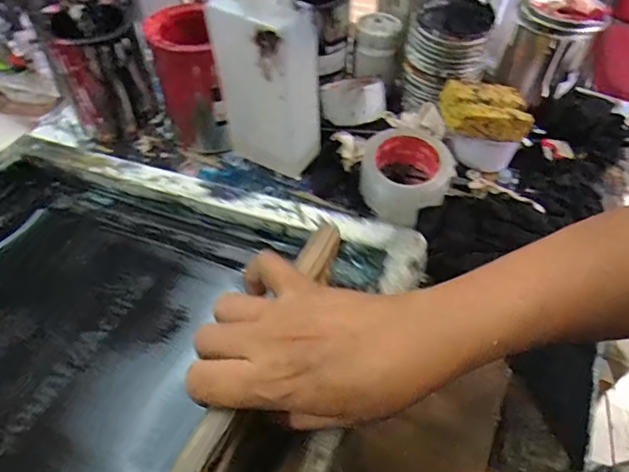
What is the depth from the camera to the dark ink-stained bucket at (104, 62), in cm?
63.5
